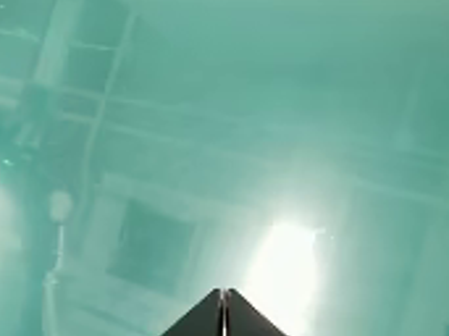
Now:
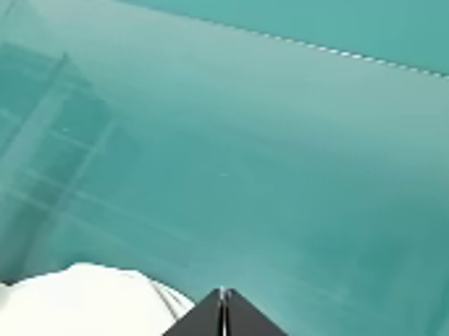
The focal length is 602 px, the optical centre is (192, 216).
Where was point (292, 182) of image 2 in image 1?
out of view
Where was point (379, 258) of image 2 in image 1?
[389, 65]
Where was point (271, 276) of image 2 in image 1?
[255, 122]
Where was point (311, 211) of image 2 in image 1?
[291, 26]
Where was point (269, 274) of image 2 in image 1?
[252, 120]
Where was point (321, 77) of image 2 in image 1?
out of view
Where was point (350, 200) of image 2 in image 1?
out of view
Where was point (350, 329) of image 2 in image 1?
[364, 165]
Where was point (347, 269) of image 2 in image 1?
[349, 89]
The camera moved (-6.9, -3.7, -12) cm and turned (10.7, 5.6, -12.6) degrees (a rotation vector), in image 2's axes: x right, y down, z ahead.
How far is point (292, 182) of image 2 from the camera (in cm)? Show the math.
In image 1: out of view, so can't triangulate
Depth by eye ≈ 62.0 cm
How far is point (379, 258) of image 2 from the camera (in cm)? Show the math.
In image 1: (389, 65)
Lens distortion: small
Without the rotation = (389, 65) rotated by (-10.7, -5.6, 12.6) degrees = (337, 220)
Shift in x = 337 − 379 = -42 px
Pixels from centre = 337 − 192 = 145 px
Depth = (focal length × move right − pixels from centre × move ahead) / shift = (602 × (-6.9) − 145 × (-12)) / (-42) = (-4153.8 − (-1740)) / (-42) = -2413.8 / (-42) = 57.5 cm
